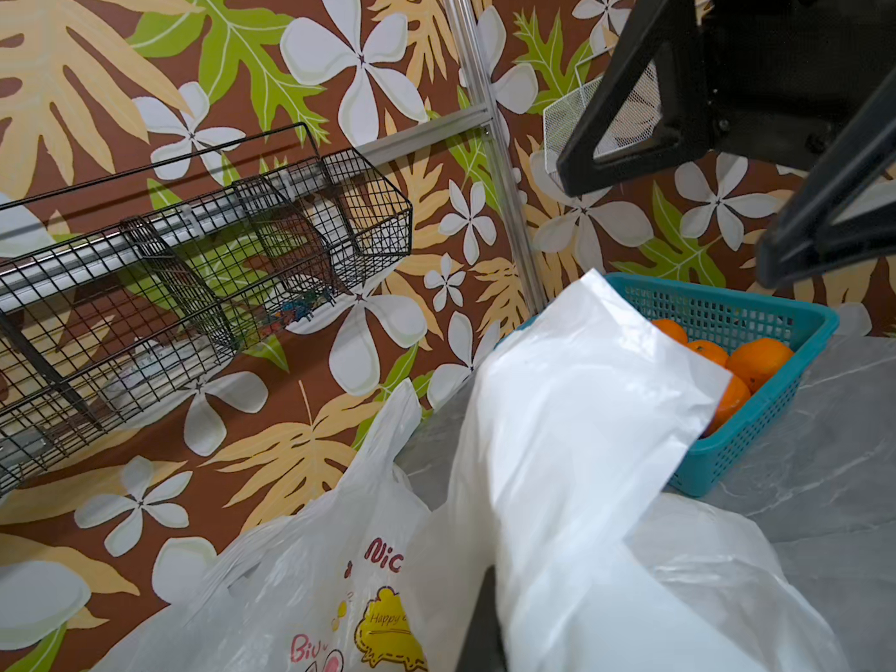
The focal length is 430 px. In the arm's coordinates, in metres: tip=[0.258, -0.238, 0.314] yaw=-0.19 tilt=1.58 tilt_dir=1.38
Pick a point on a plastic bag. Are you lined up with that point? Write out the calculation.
Plastic bag: at (288, 653)
Spot straight below the gripper: (506, 594)
Error right in the image ≈ -0.248 m
Error up in the image ≈ 0.152 m (as if seen from straight overhead; perspective puts the point's pixel below the landing spot)
Image right, in the arm's axes = (cos(yaw), sin(yaw)) = (cos(-0.19), sin(-0.19)) = (0.982, -0.189)
Image up, in the arm's axes = (-sin(yaw), cos(yaw)) = (0.189, 0.982)
Move = error right × image right + error up × image up = -0.248 × (0.982, -0.189) + 0.152 × (0.189, 0.982) = (-0.215, 0.196) m
Goal = tip + move = (0.258, -0.238) + (-0.215, 0.196) = (0.043, -0.042) m
Distance to move = √((-0.215)² + 0.196²) = 0.291 m
Lined up (within 0.02 m)? 0.291 ≥ 0.02, so no
